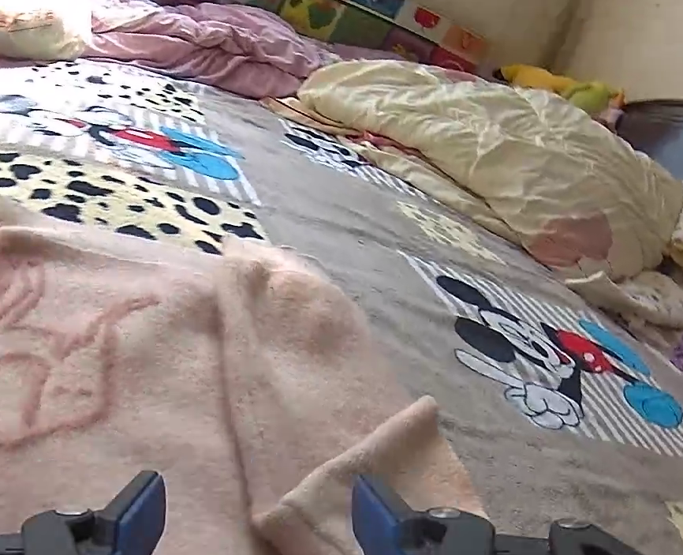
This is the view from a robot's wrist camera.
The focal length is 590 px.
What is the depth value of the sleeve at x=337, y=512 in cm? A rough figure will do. 22 cm
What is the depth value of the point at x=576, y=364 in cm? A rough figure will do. 60 cm
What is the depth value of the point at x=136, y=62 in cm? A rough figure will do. 109 cm
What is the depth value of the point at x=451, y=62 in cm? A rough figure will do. 183 cm
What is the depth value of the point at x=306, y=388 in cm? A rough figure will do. 31 cm
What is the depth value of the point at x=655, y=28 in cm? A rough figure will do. 156 cm
